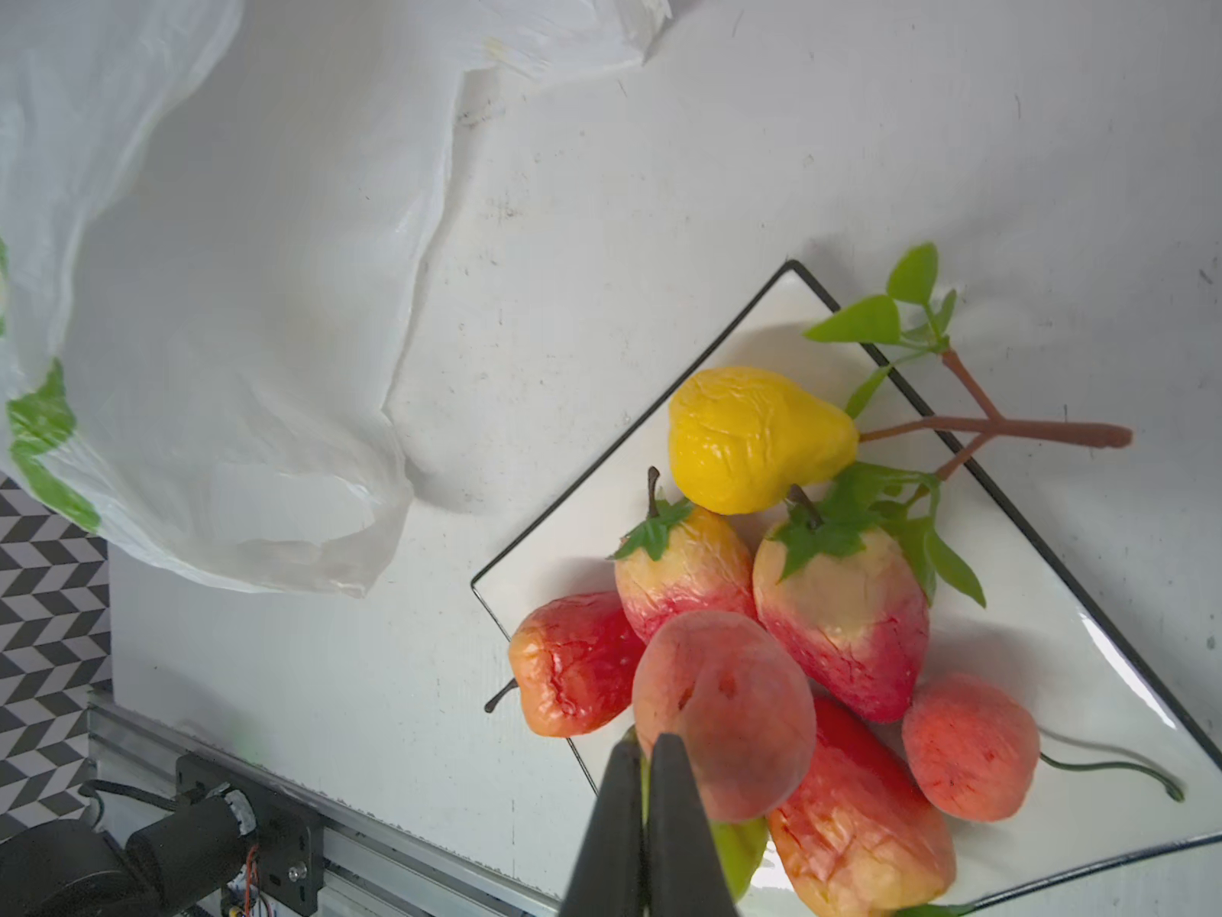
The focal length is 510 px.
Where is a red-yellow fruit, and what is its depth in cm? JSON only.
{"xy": [973, 743], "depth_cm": 15.4}
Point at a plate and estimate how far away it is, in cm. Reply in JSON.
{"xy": [1045, 644], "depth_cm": 17.4}
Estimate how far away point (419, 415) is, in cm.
30.8
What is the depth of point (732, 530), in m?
0.199
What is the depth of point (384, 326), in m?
0.317
